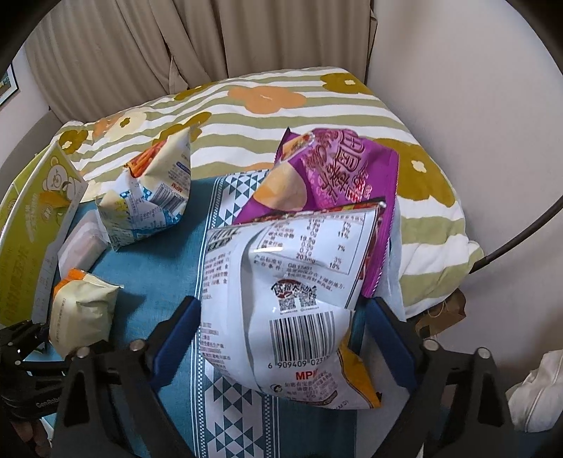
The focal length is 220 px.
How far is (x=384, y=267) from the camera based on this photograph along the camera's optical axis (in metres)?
0.12

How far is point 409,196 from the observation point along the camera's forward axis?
0.42m

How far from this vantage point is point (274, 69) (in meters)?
0.97

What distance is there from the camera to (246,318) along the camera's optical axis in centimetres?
8.5

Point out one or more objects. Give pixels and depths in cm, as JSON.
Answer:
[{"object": "barcode", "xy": [302, 338], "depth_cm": 8.3}, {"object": "purple chip bag", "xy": [338, 169], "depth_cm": 13.4}]

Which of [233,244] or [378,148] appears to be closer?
[233,244]

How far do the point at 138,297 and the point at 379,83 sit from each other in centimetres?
127.2

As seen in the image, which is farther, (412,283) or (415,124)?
(415,124)

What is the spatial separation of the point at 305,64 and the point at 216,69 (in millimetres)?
513

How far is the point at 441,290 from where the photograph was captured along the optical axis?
0.36m

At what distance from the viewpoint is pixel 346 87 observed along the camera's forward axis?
0.70 meters

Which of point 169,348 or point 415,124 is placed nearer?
point 169,348

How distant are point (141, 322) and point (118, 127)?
107.0 centimetres

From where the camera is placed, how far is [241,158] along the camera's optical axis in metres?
0.47

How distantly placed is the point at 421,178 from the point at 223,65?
1177mm

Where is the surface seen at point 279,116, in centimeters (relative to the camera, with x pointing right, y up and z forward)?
(-0.4, 38.8, 60.0)

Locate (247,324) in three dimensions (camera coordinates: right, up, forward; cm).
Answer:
(-1.4, -3.4, 8.4)

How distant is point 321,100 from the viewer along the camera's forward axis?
0.65 metres
